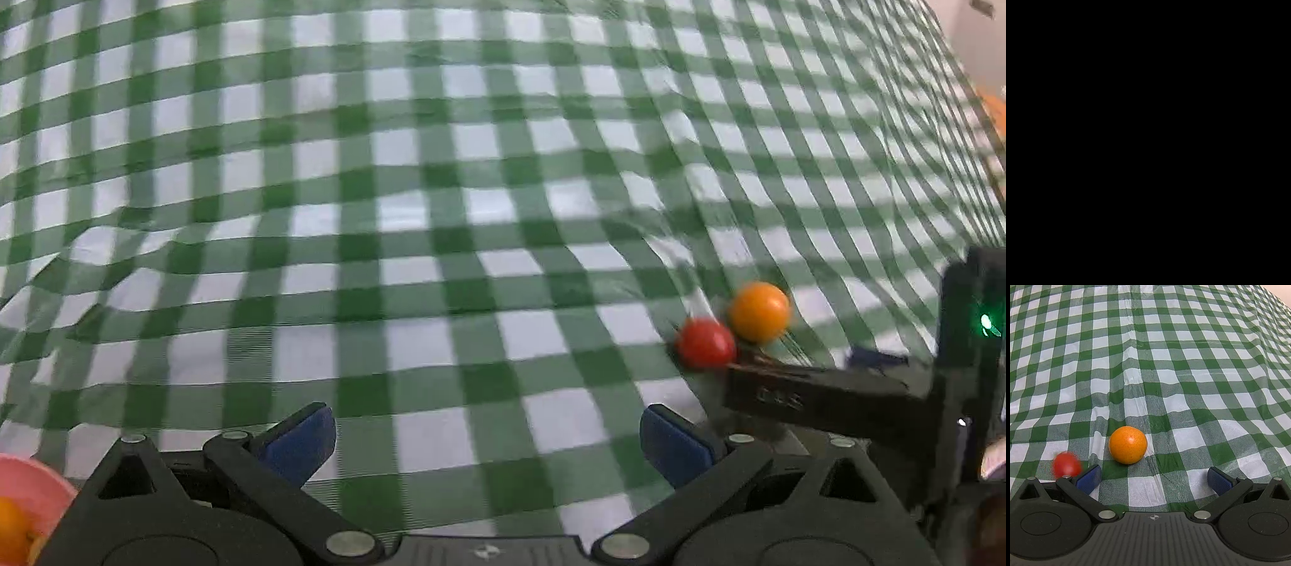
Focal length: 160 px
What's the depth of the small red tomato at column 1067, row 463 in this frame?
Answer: about 12.2 cm
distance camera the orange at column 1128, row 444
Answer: about 15.0 cm
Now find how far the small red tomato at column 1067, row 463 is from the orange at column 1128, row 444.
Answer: about 5.9 cm
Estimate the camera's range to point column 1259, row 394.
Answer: about 23.2 cm
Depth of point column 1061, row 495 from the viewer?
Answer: about 7.7 cm
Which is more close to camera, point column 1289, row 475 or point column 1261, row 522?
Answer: point column 1261, row 522
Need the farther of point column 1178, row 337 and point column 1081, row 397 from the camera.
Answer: point column 1178, row 337
